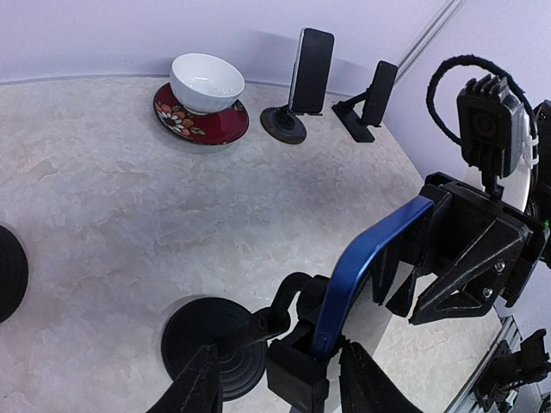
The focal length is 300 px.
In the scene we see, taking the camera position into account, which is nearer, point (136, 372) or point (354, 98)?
point (136, 372)

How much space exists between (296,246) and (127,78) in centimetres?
39.5

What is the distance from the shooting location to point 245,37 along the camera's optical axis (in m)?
0.519

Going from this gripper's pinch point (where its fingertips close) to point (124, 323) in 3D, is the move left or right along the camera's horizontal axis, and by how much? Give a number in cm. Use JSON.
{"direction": "left", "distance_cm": 15.3}

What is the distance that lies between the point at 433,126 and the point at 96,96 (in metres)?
0.788

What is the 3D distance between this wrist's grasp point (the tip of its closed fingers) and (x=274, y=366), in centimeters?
0.4

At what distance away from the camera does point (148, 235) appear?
32.7 cm

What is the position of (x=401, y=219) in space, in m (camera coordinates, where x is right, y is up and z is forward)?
(0.044, -0.004, 0.100)

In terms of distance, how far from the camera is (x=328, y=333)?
85 mm

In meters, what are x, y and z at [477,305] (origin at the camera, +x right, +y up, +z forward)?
(0.122, -0.060, 0.150)

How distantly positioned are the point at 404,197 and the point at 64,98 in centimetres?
66.3

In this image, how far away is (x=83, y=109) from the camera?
1.231 feet

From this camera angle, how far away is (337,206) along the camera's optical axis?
0.498m

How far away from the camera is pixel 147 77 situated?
0.495 metres

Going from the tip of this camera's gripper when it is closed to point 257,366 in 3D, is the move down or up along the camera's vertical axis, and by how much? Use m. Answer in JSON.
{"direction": "down", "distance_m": 0.117}

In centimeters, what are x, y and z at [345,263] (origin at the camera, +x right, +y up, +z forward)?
(1.9, -1.6, 8.3)

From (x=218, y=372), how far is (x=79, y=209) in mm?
298

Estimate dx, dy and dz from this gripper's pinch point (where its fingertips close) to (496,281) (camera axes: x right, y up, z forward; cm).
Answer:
(12.9, 0.6, 5.0)

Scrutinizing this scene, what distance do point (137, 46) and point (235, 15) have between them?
0.182m

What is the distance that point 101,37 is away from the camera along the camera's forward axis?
38.7cm

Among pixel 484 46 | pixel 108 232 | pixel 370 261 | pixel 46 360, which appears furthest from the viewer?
pixel 484 46

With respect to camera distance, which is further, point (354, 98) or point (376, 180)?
point (354, 98)

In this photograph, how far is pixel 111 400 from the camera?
8.45 inches

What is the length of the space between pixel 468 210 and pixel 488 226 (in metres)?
0.026

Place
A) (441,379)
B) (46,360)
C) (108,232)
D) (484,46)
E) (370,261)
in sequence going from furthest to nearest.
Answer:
(484,46)
(441,379)
(108,232)
(46,360)
(370,261)

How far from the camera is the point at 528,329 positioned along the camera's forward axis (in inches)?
21.60

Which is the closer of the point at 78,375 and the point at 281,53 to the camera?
the point at 78,375
